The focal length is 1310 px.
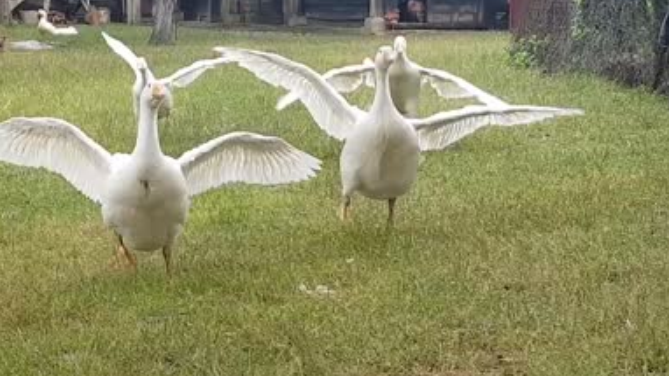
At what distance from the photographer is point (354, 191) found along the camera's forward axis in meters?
7.61

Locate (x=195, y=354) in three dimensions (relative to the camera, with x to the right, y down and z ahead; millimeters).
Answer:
(-550, 657, 5136)

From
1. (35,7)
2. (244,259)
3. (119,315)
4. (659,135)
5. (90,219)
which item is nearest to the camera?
(119,315)

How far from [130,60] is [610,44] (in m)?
9.88

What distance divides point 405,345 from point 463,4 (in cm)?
2594

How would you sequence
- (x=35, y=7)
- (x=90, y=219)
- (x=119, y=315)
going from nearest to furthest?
(x=119, y=315) < (x=90, y=219) < (x=35, y=7)

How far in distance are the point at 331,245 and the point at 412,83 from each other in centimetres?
330

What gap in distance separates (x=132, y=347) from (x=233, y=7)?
1127 inches

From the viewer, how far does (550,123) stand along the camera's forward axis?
1202 cm

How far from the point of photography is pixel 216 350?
204 inches

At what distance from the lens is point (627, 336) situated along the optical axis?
17.0 feet

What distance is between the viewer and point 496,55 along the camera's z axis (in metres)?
20.7

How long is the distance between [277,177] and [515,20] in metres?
16.5

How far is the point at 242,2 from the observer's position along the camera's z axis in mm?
33503

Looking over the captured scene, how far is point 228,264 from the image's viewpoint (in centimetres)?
675

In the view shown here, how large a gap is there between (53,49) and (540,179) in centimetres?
1489

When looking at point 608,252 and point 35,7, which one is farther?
point 35,7

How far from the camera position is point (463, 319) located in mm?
5594

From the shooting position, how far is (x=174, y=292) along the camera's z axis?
6.21 meters

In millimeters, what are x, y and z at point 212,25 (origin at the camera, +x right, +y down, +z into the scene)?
(-2969, -3971, 31864)

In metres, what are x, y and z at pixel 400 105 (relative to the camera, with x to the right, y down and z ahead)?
(0.51, -0.65, 10.32)

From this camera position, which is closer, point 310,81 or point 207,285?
point 207,285

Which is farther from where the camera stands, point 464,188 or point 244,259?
point 464,188
